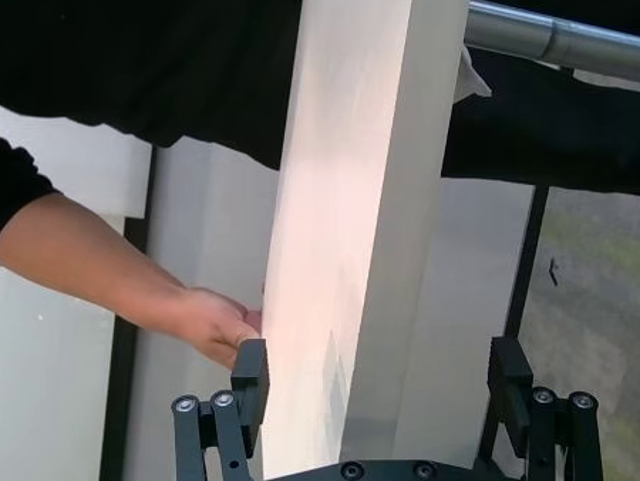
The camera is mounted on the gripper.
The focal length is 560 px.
(1) Say the depth of the point at x=622, y=39. Answer in a sentence.
Solution: It's roughly 346 millimeters from the lens.
(2) Tell me if the point at x=50, y=97 is farther away than the point at x=568, y=279.
Solution: No
(3) From the point at x=224, y=128, how far is the point at x=77, y=349? Tell me briefly.
Solution: About 965 millimeters.
(4) The point at x=6, y=323 is how far from the camera? Tell me briefly.
Solution: About 1299 millimeters from the camera.
(5) Find the distance between the point at x=50, y=97 and the point at x=568, y=279. Tell me briefly.
Solution: About 1194 millimeters apart.
